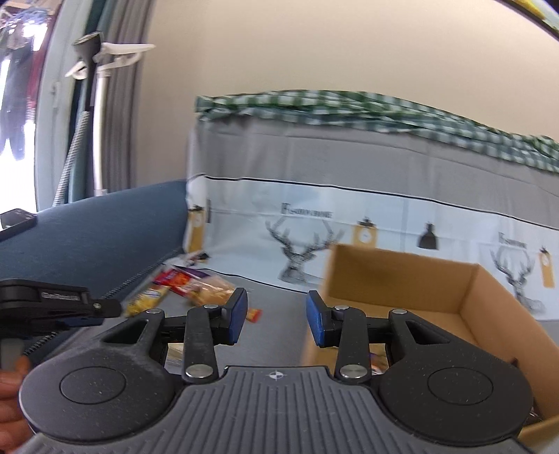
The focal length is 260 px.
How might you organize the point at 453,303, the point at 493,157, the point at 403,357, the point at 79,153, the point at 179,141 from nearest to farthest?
1. the point at 403,357
2. the point at 453,303
3. the point at 493,157
4. the point at 79,153
5. the point at 179,141

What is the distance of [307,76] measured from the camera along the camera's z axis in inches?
30.35

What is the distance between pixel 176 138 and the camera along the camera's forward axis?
0.93 meters

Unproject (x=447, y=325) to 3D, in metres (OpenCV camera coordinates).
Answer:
(0.302, 0.162, 0.370)

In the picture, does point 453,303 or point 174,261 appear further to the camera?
point 174,261

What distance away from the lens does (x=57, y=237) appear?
0.907ft

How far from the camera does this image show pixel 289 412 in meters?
0.04

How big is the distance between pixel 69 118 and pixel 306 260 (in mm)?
967

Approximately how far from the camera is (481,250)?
0.54 metres

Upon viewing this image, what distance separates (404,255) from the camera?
399 millimetres

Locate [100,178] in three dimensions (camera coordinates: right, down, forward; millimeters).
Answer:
(-596, -187, 716)

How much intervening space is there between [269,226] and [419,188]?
0.41 metres

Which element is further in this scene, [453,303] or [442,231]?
[442,231]

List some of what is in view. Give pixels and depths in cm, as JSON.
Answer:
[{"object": "cardboard box", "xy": [464, 300], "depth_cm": 38.9}]

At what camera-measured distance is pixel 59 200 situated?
0.60m

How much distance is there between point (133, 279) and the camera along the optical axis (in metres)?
0.43

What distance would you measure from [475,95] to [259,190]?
2.859ft

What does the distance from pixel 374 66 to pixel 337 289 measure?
759mm
